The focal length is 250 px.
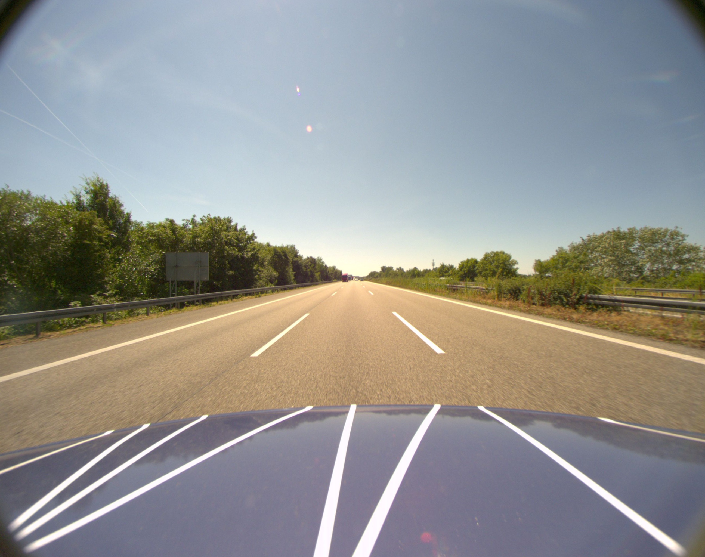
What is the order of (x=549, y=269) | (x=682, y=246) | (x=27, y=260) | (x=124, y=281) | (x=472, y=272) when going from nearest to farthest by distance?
(x=27, y=260) → (x=124, y=281) → (x=682, y=246) → (x=549, y=269) → (x=472, y=272)

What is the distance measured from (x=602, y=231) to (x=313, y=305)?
46912 mm

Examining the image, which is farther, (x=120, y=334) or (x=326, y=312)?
(x=326, y=312)

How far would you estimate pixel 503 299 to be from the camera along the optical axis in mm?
12465

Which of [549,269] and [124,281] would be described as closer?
[124,281]

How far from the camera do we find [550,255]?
47.9 metres

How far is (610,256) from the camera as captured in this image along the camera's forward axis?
109 ft

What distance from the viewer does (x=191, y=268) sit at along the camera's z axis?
1738cm

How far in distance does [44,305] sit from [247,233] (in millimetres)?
23138

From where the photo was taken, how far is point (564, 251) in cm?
4359

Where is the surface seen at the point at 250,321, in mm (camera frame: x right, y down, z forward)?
(-4181, 1630, 10061)

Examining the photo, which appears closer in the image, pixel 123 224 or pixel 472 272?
pixel 123 224

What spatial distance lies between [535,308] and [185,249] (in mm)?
29951

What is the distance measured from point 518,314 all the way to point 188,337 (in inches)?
465

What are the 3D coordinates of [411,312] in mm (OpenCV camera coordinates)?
(2652, 1428, 11307)

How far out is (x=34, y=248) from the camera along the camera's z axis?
990cm

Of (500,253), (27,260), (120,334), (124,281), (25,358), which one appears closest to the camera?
(25,358)

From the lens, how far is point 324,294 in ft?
81.5

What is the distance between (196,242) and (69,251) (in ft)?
31.4

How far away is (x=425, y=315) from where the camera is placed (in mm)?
10473

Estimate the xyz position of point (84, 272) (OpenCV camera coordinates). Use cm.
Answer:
(-1345, -41, 1237)

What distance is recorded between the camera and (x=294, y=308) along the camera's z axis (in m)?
13.9

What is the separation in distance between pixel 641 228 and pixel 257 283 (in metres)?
54.6
